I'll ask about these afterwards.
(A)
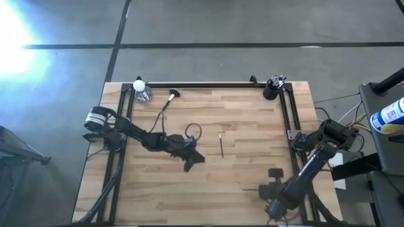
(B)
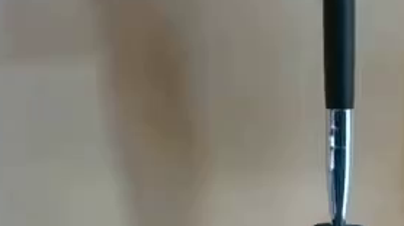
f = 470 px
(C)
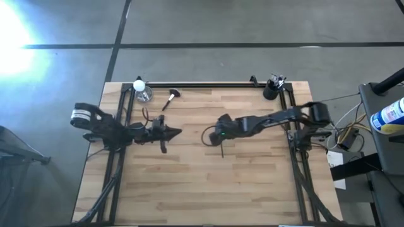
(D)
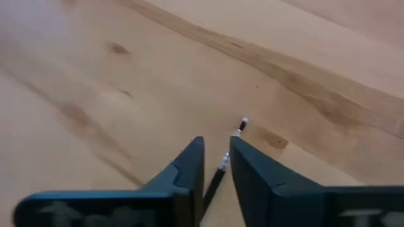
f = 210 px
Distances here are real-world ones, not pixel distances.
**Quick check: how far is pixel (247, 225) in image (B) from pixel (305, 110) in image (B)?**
Around 4 centimetres.

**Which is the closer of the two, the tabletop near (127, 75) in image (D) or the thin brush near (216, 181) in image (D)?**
The thin brush.

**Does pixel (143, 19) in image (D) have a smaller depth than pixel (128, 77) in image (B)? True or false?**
False.

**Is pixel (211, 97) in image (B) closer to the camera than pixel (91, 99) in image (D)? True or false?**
True.

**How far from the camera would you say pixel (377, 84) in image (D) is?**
Around 13 centimetres.

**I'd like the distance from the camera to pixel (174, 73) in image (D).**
Around 16 centimetres.

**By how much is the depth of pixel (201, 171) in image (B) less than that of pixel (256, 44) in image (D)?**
2 centimetres.

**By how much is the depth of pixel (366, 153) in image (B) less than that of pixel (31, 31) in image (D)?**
8 centimetres.

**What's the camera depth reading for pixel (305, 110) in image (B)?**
Around 12 centimetres.

